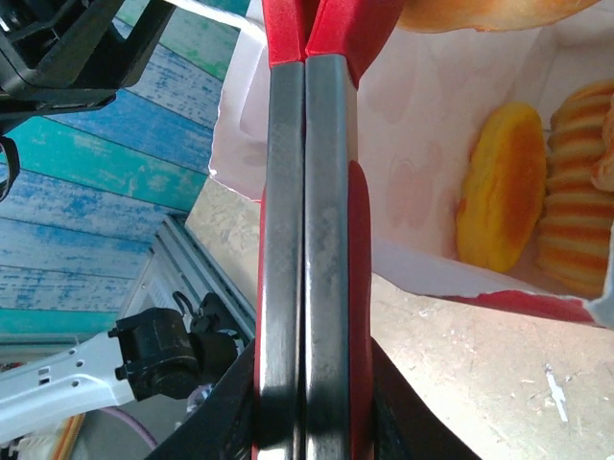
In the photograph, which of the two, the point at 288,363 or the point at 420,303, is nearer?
the point at 288,363

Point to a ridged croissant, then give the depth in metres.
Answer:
[576,191], 0.240 metres

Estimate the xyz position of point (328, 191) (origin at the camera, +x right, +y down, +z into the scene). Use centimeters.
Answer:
(0.4, -0.7, 6.8)

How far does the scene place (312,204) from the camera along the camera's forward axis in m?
0.068

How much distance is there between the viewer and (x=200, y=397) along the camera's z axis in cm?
49.1

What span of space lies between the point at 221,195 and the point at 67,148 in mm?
226

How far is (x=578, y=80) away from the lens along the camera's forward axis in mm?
285

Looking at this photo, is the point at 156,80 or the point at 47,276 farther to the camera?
the point at 47,276

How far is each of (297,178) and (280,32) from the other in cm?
3.2

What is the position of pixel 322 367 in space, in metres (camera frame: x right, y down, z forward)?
(0.003, 0.024, 0.063)

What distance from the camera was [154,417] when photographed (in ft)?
1.898

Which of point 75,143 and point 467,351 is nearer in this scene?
point 467,351

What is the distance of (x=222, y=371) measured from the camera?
442 millimetres

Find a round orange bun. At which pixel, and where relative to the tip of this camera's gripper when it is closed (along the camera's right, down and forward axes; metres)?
[504,186], offset (0.135, -0.061, 0.163)

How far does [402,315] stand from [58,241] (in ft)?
1.800

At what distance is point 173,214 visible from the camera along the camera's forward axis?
700 mm

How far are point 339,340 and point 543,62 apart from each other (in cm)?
32.6

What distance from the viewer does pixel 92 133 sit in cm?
54.7

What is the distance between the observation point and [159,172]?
0.641 meters
